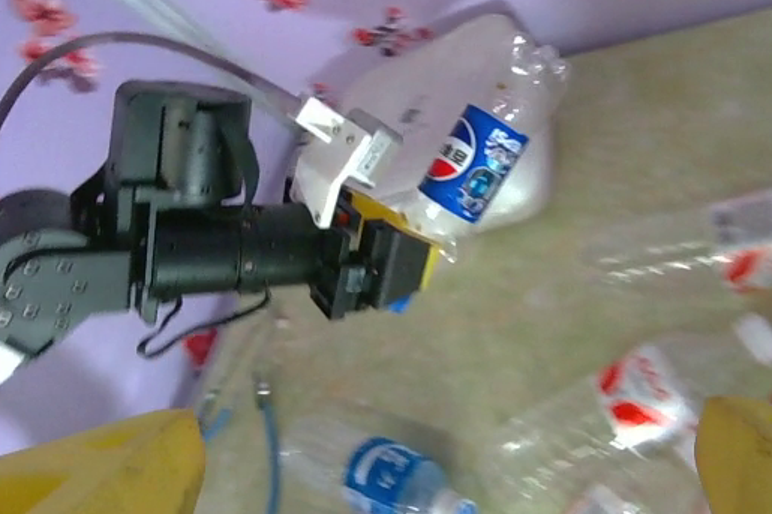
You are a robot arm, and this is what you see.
the blue-labelled bottle @ (391, 486) horizontal side vs hand = Left
the blue-labelled bottle @ (391, 486) forward offset from the gripper tips along the approach axis = 26.0 centimetres
